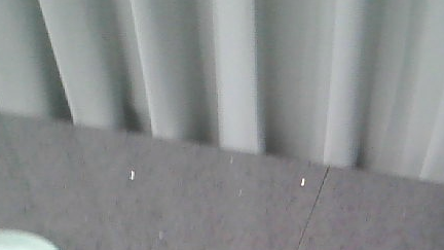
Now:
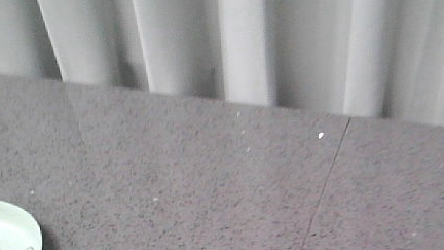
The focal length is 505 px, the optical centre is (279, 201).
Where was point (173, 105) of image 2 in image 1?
[174, 149]
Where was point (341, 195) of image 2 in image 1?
[319, 237]
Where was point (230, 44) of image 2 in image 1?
[227, 100]
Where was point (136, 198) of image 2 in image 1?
[143, 234]
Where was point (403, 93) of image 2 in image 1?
[375, 147]
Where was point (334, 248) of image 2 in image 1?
out of view
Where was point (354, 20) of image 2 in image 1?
[334, 87]
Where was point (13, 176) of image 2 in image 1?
[35, 210]
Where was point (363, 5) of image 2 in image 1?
[342, 77]
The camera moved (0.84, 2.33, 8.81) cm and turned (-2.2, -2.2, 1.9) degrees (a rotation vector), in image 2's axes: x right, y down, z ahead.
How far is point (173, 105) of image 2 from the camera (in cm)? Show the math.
In image 1: (174, 149)
Lens distortion: small
Without the rotation = (174, 149) rotated by (2.2, 2.2, -1.9) degrees = (192, 133)
Parallax in y = 133 - 105 = 28 px
Pixels from centre = 133 - 201 = -68 px
Depth = (focal length · move down - pixels from centre · move ahead) / parallax = (505 · 2.33 - (-68) · 8.81) / 28 = (1176.65 - (-599.08)) / 28 = 1775.73 / 28 = 63.4 cm
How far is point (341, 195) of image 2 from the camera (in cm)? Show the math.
In image 1: (319, 237)
Lens distortion: small
Without the rotation = (319, 237) rotated by (2.2, 2.2, -1.9) degrees = (339, 216)
Parallax in y = 216 - 195 = 21 px
Pixels from centre = 216 - 201 = 15 px
Depth = (focal length · move down - pixels from centre · move ahead) / parallax = (505 · 2.33 - 15 · 8.81) / 21 = (1176.65 - 132.15) / 21 = 1044.5 / 21 = 49.7 cm
